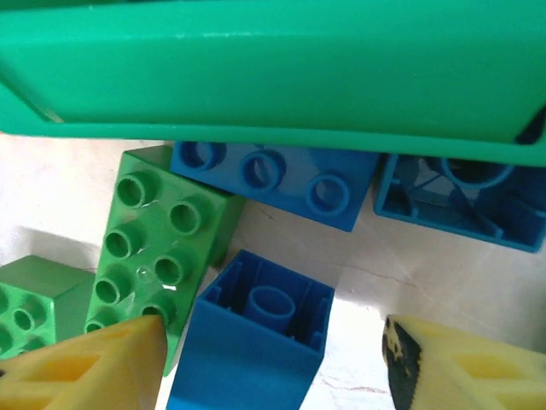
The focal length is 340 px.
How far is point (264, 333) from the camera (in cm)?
7.5
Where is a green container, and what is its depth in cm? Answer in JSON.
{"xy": [423, 77], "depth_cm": 4.6}
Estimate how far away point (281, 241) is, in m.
0.103
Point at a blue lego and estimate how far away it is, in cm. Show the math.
Location: (252, 354)
Edge pixels: (190, 325), (320, 361)
Span in the image = sqrt((320 - 190)**2 + (361 - 325)**2) = 135 px
True span ~ 3.1 cm
Distance from the camera = focal length * true span / span in the image = 340 * 3.1 / 135 = 7.8 cm
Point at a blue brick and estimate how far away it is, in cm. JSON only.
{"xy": [491, 202], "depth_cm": 7.9}
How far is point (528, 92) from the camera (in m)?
0.044
